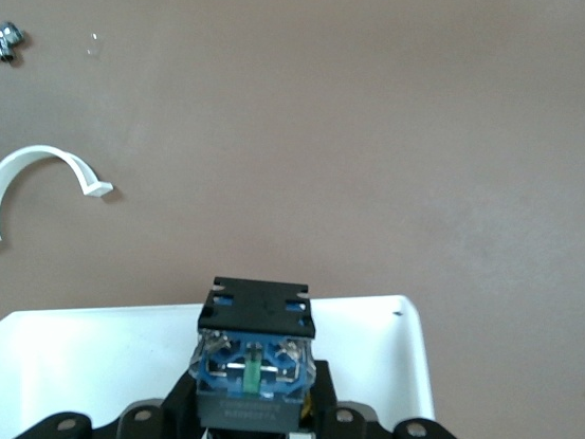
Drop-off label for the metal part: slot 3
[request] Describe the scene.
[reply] A plain brownish surface fills most of the view, with a white tray at the bottom partly hidden by a black and blue gripper mechanism. A curved white piece and a small shiny metal part lie on the left, near a small clear object.
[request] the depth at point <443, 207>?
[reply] ~43.2 cm
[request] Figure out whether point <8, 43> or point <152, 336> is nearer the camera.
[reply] Point <152, 336>
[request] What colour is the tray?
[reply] The tray is white.
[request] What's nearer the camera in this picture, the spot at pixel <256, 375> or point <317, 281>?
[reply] The spot at pixel <256, 375>
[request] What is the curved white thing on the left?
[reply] A curved white plastic-looking piece
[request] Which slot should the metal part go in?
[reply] The metal part should go in slot 3.
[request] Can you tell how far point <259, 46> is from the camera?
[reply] ~49.3 cm
